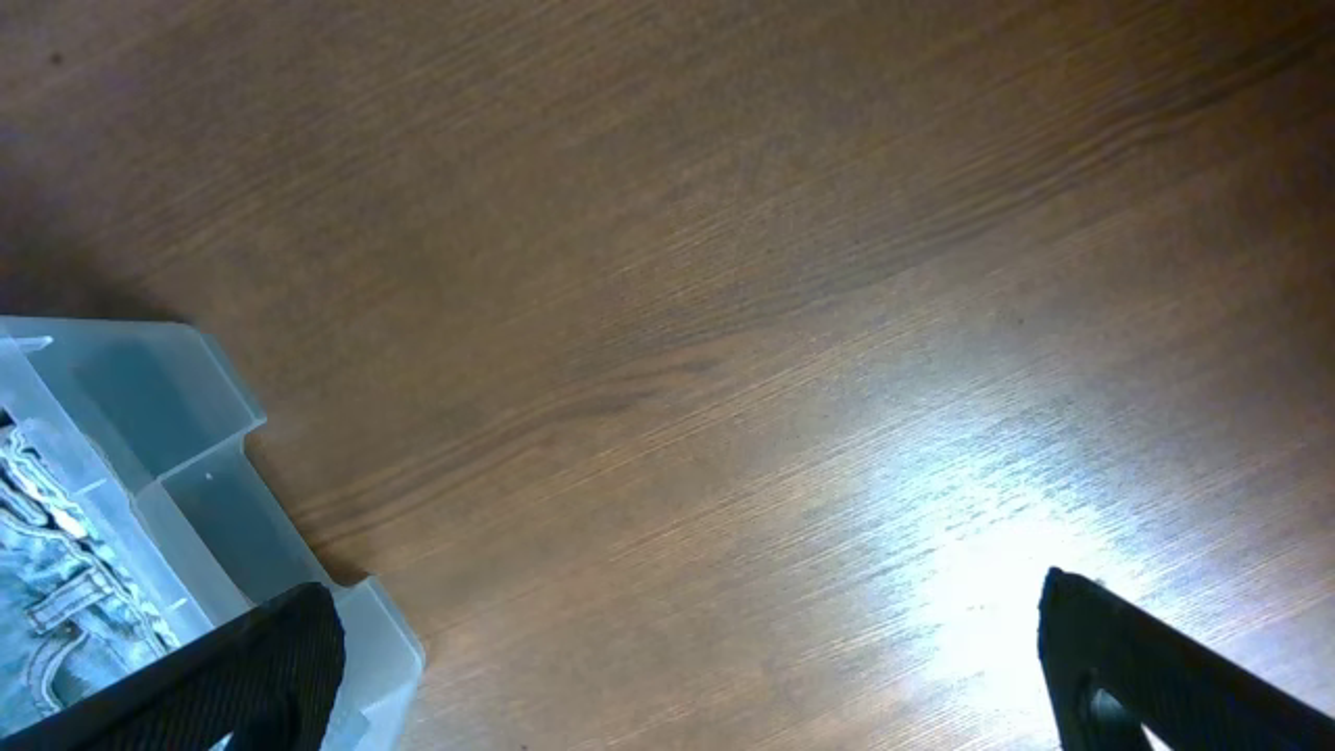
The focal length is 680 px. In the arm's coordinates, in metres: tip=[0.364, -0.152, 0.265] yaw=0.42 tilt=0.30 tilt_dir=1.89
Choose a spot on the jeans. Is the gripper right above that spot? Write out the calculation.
Jeans: at (86, 635)
Where the gripper would land: (648, 371)
Error right in the picture ~ -0.235 m
Error up in the picture ~ -0.100 m
Picture right, in the arm's axes = (cos(yaw), sin(yaw)) = (cos(0.42), sin(0.42)) = (0.913, 0.408)
Picture up, in the arm's axes = (-sin(yaw), cos(yaw)) = (-0.408, 0.913)
Move = error right * picture right + error up * picture up = -0.235 * (0.913, 0.408) + (-0.100) * (-0.408, 0.913) = (-0.174, -0.187) m
New position = tip + move = (0.364, -0.152) + (-0.174, -0.187) = (0.190, -0.339) m
Length of the move = sqrt((-0.174)**2 + (-0.187)**2) = 0.255 m
Lined up (within 0.02 m)? 0.255 >= 0.02, so no
